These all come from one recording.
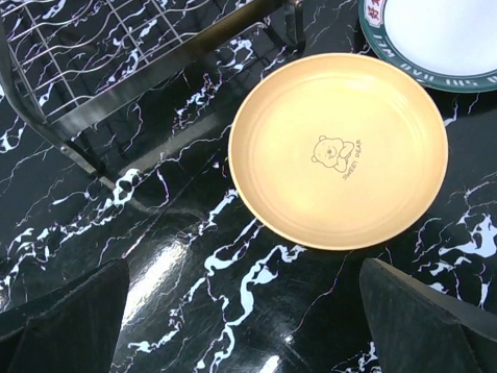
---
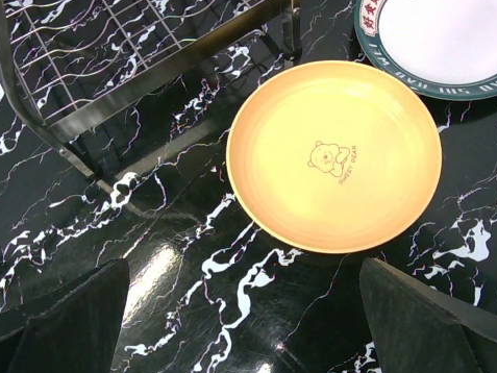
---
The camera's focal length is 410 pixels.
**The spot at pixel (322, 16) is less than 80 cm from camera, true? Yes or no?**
Yes

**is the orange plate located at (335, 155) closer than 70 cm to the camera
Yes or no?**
Yes

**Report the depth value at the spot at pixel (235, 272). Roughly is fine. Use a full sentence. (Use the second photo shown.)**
The depth of the spot at pixel (235, 272) is 38 cm.

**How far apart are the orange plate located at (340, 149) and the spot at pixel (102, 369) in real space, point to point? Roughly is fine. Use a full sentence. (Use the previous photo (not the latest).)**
The direct distance between the orange plate located at (340, 149) and the spot at pixel (102, 369) works out to 33 cm.

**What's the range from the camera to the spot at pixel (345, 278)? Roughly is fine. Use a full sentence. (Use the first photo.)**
The photo places the spot at pixel (345, 278) at a depth of 37 cm.

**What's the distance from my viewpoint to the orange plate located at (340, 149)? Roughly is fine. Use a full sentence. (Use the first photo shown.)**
In camera coordinates, the orange plate located at (340, 149) has a depth of 40 cm.

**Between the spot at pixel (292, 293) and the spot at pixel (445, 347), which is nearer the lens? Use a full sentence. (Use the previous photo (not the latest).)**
In the comparison between the spot at pixel (445, 347) and the spot at pixel (292, 293), the closer to the camera is the spot at pixel (445, 347).

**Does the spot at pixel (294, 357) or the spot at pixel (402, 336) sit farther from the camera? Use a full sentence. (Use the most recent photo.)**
In terms of distance to the camera, between the spot at pixel (294, 357) and the spot at pixel (402, 336) the larger belongs to the spot at pixel (294, 357).

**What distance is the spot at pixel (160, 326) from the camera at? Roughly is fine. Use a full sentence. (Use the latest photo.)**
The spot at pixel (160, 326) lies at roughly 37 cm from the camera.

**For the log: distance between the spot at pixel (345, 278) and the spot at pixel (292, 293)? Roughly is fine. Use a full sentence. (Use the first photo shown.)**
A string stretched from the spot at pixel (345, 278) to the spot at pixel (292, 293) would measure 5 cm.

